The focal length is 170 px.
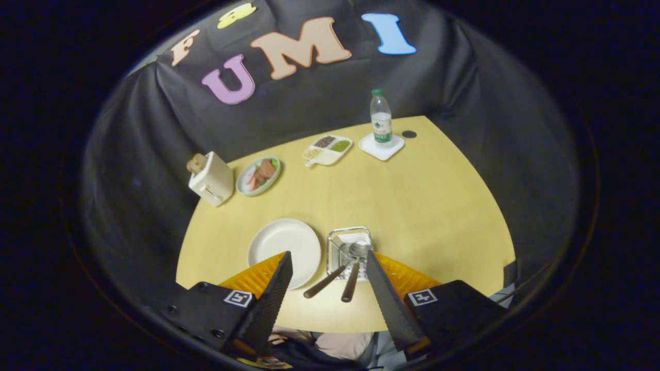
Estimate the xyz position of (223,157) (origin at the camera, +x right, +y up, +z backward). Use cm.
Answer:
(-77.1, 27.6, -97.9)

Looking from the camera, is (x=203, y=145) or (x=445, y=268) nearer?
(x=445, y=268)

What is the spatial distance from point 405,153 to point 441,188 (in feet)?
0.66

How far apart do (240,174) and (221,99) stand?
1.709ft

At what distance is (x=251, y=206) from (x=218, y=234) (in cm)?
19.0

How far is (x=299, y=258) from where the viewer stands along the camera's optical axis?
36.5 cm

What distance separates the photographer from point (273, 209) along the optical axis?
0.51 metres

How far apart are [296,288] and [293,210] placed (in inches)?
10.08

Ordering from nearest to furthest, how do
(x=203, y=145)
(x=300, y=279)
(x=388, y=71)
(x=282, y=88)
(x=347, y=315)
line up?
1. (x=347, y=315)
2. (x=300, y=279)
3. (x=388, y=71)
4. (x=282, y=88)
5. (x=203, y=145)

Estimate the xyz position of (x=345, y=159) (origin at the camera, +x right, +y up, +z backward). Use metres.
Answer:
(0.042, 0.132, -0.582)

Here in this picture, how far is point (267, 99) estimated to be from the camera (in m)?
0.66

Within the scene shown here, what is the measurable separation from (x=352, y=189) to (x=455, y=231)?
0.30 metres

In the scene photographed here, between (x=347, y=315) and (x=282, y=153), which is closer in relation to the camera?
(x=347, y=315)

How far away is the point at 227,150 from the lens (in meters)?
0.93

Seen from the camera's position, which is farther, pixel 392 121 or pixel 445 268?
pixel 392 121

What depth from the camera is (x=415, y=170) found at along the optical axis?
17.74 inches

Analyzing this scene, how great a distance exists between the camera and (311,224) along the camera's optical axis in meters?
0.43

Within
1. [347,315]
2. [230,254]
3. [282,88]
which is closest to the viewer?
[347,315]

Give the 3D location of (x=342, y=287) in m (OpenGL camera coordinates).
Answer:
(0.017, -0.223, -0.295)

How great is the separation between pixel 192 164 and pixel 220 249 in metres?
0.43

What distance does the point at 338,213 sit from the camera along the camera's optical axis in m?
0.43

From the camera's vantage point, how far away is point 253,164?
70.2 centimetres

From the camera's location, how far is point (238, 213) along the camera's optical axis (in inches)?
21.86
